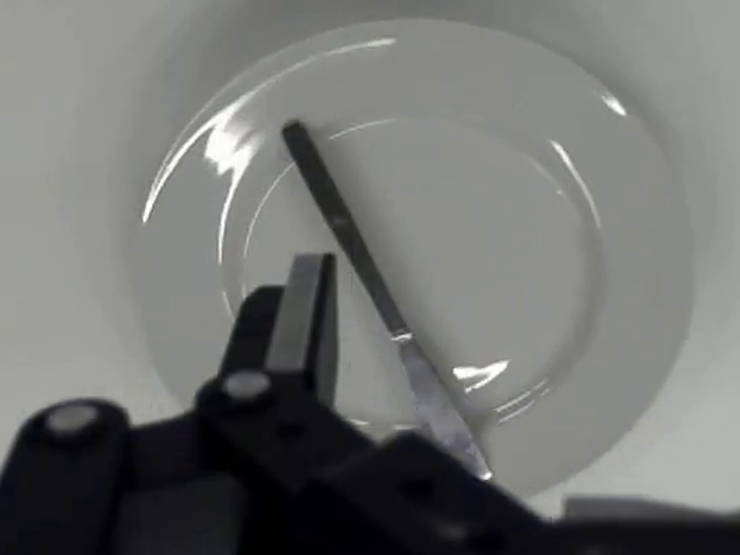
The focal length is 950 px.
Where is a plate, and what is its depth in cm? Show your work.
Pixel: (502, 170)
Endpoints: (161, 165), (689, 312)
Size in the image = √((689 − 161)² + (312 − 165)²) = 548 px
Actual size ≈ 24.7 cm
Distance from the camera = focal length × actual size ÷ size in the image = 950 × 24.7 ÷ 548 = 42.8 cm
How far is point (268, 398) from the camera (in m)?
0.112
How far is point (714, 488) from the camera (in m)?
0.496
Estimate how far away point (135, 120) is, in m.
0.435
